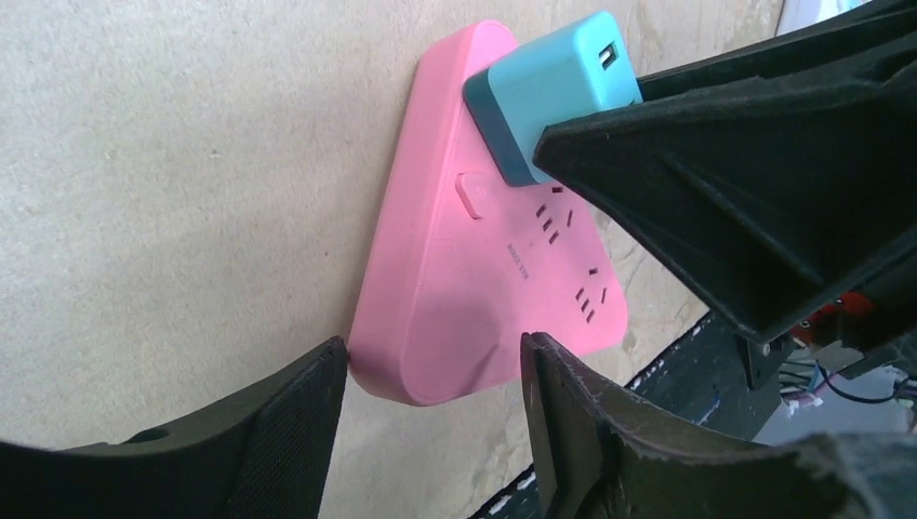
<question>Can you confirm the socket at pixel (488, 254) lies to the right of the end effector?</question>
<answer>Yes.</answer>
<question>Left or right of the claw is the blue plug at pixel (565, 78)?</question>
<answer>Right.</answer>
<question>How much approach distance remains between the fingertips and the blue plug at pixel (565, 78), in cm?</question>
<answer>~4.0 centimetres.</answer>
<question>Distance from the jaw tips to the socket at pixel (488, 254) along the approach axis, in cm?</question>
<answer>~2.7 centimetres.</answer>
